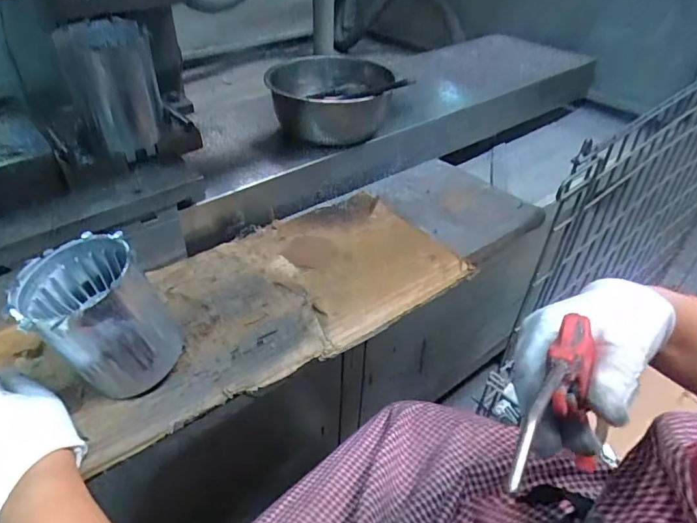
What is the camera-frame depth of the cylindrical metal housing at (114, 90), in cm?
53.6
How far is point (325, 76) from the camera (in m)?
0.67
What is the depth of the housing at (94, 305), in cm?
40.6
